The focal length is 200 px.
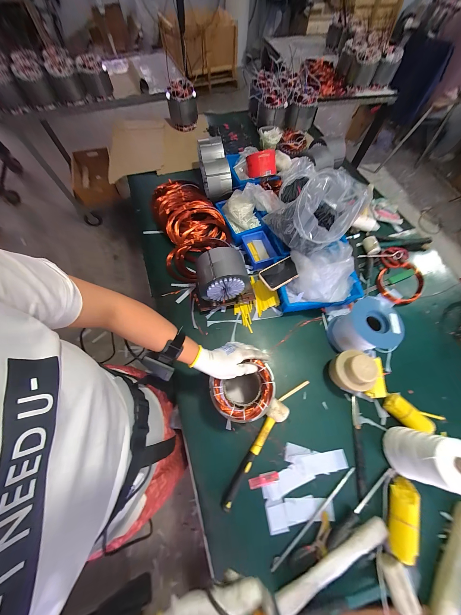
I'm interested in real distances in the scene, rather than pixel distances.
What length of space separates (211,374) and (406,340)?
71.8cm

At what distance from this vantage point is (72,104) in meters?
1.236

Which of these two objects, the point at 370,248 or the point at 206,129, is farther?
the point at 206,129

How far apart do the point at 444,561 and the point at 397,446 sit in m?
0.266

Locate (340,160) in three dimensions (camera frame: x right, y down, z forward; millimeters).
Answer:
(535, -715, 997)

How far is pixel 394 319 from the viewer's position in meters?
0.589

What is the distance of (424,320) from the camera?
29.62 inches

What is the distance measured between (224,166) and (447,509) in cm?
130.6

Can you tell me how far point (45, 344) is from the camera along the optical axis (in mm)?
222

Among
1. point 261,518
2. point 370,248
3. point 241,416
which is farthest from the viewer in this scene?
point 370,248

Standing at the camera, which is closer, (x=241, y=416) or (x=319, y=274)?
(x=241, y=416)

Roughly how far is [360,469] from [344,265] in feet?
1.870

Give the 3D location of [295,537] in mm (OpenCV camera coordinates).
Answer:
(158, 561, 498)

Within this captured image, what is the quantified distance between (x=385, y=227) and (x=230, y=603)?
1.250 metres

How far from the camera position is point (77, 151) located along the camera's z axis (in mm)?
1943

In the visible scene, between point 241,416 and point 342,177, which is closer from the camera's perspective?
point 241,416

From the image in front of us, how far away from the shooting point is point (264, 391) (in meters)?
0.483

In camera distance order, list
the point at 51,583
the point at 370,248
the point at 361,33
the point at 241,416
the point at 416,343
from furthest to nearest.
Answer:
1. the point at 361,33
2. the point at 370,248
3. the point at 416,343
4. the point at 241,416
5. the point at 51,583

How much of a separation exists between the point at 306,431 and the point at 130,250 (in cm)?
188.1

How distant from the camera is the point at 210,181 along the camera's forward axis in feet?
2.852

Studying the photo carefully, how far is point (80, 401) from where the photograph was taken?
0.225 meters

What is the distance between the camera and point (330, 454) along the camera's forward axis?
0.571 metres

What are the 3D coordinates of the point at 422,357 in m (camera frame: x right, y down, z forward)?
(0.657, 0.170, 0.699)
